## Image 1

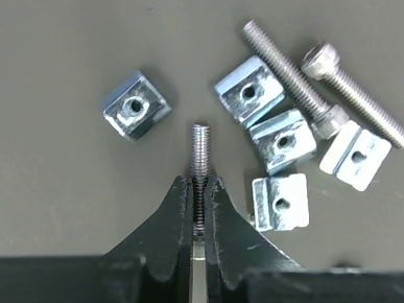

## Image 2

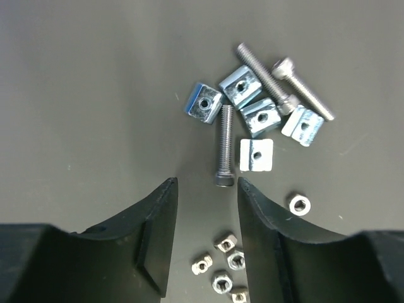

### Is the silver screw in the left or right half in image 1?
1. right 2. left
1.

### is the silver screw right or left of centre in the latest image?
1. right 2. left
1.

